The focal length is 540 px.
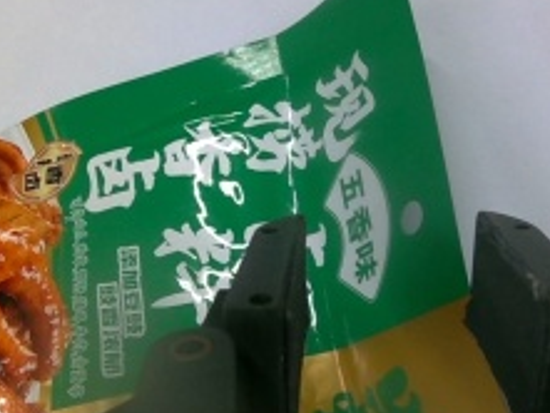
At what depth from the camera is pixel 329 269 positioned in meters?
0.133

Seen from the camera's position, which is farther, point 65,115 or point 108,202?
point 65,115

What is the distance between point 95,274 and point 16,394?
3.9cm

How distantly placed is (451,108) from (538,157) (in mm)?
30

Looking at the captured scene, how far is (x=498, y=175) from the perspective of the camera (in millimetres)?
148

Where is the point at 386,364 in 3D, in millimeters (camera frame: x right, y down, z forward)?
(24, 34, 112)

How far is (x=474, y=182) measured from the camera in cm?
14.9

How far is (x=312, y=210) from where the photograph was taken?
14.7 cm

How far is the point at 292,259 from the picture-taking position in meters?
0.088

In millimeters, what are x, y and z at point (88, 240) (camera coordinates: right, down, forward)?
(-56, 10, 171)

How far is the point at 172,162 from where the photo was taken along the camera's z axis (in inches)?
6.76

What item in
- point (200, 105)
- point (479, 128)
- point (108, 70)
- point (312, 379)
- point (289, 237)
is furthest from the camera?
point (108, 70)

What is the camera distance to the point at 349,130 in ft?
0.488

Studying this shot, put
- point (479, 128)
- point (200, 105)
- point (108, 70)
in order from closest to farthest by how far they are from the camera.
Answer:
point (479, 128)
point (200, 105)
point (108, 70)

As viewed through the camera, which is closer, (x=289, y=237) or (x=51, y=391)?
(x=289, y=237)

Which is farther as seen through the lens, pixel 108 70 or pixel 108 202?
pixel 108 70

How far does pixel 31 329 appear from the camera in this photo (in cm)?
16.6

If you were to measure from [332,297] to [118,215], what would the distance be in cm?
7.6

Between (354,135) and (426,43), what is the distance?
0.165ft

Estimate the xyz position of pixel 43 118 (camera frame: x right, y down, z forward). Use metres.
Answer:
(-0.080, -0.031, 0.201)

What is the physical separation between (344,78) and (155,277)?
78 mm

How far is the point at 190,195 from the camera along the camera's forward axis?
6.51 inches

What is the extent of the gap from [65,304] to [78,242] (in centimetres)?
1.9
